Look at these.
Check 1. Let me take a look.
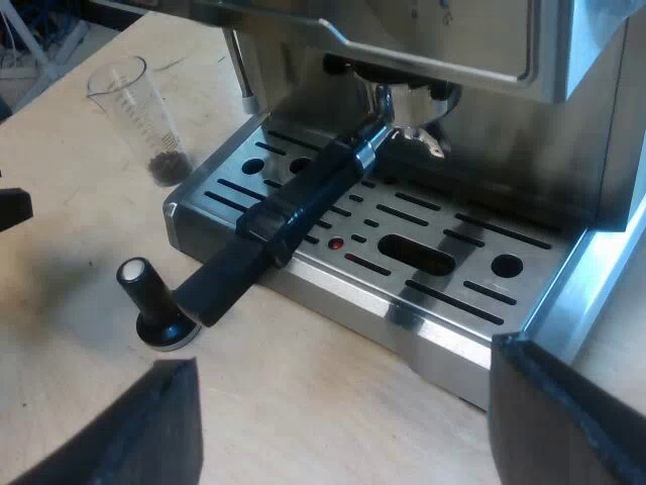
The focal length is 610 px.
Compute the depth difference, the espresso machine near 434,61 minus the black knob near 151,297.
Approx. -210mm
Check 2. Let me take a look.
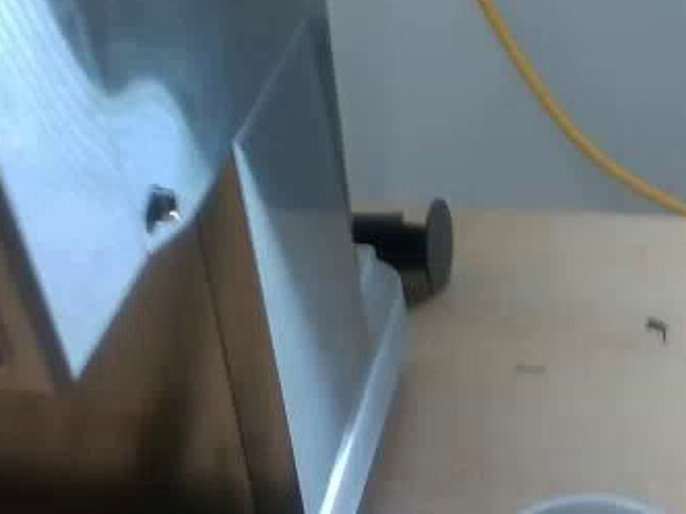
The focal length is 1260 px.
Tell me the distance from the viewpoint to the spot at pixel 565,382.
Approx. 642mm
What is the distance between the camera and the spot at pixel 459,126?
Approx. 1284mm
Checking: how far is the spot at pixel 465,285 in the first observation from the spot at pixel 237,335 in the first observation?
Approx. 180mm
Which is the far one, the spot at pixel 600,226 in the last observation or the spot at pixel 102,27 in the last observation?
The spot at pixel 600,226 in the last observation
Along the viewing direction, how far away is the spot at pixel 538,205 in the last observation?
Approx. 1320mm
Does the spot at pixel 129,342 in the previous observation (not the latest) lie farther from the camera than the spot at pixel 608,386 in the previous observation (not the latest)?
Yep
